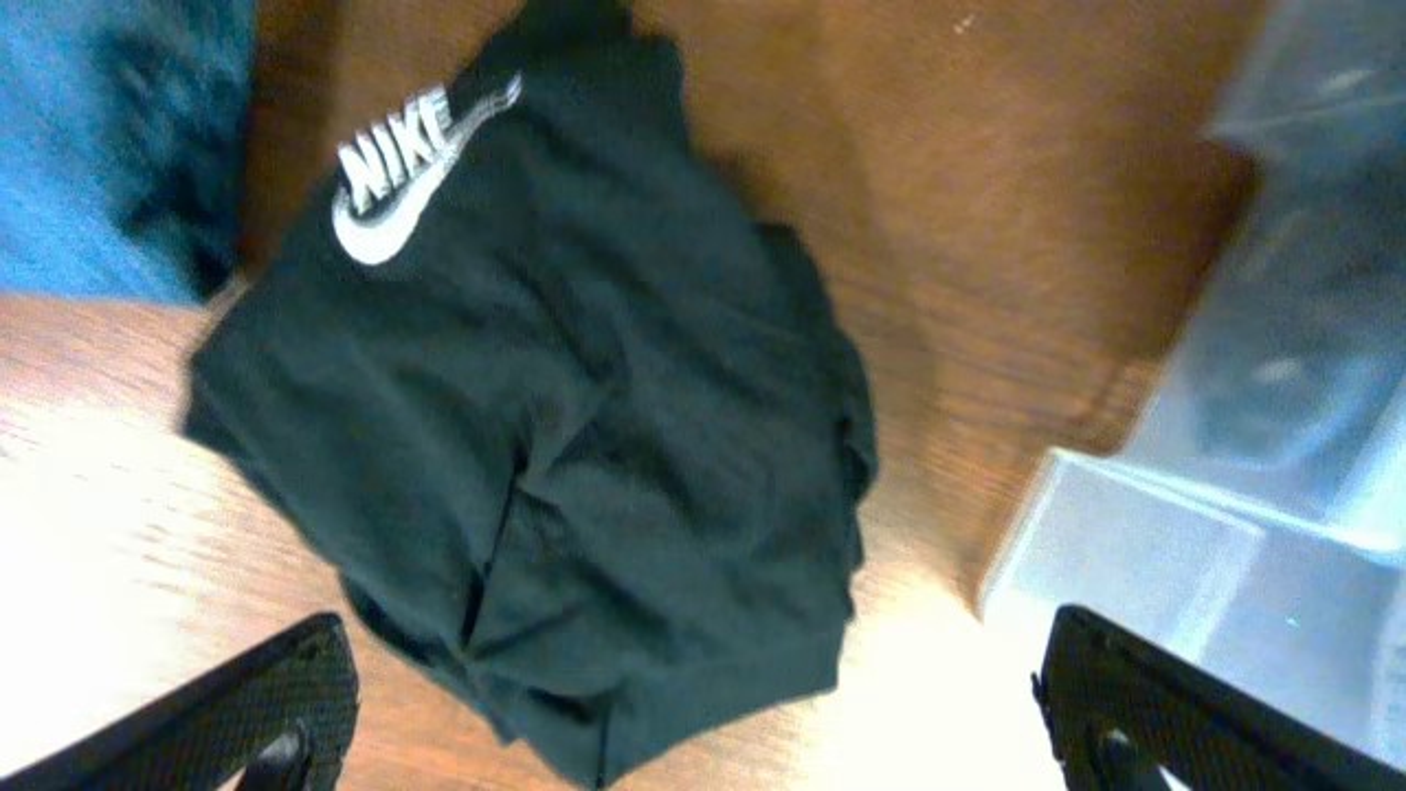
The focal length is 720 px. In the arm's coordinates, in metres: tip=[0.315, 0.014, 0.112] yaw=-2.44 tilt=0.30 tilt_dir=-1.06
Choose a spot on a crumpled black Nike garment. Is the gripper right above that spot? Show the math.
Crumpled black Nike garment: pixel (572, 418)
Spot straight below the gripper: (681, 474)
Error right in the image ≈ -0.026 m
Error up in the image ≈ 0.016 m
Image right, in the arm's axes = (cos(yaw), sin(yaw)) = (cos(-2.44), sin(-2.44)) = (-0.764, -0.645)
Image up, in the arm's axes = (-sin(yaw), cos(yaw)) = (0.645, -0.764)
Move = error right × image right + error up × image up = -0.026 × (-0.764, -0.645) + 0.016 × (0.645, -0.764) = (0.030, 0.005) m
Target = tip + move = (0.315, 0.014) + (0.030, 0.005) = (0.345, 0.019) m
Distance to move = √(0.030² + 0.005²) = 0.030 m
Lined up (within 0.02 m)? 0.030 ≥ 0.02, so no
